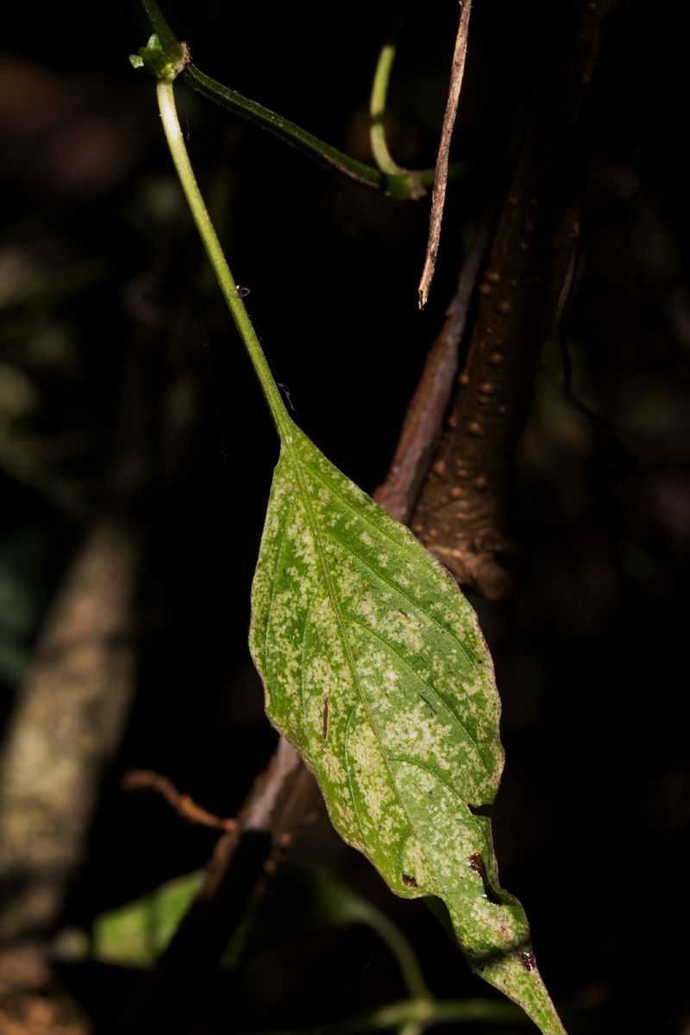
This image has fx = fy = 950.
> Give the 3D distance separating the curved green stem at pixel <217, 254> and the leaf midrib at pixel <348, 649>. Reply in plain English.
Approximately 68 mm.
> Give the 3D distance separating the out-of-focus branch at pixel <172, 798> and the brown stick at pixel <431, 394>. Reply in plain English.
Approximately 120 mm.
> Give the 3D distance separating the spot at <276, 337> and the spot at <13, 812>. Reply in plain English.
Approximately 185 mm.
> Give the 3D distance separating the spot at <283, 331> and the spot at <431, 620>. Reply in plain English.
Approximately 176 mm.
> Depth of the out-of-focus branch at pixel <172, 798> from the viewer? Reply in plain English.
That's 238 mm.
> What's the range from the camera to the leaf midrib? Reply in plain English.
Close to 155 mm.
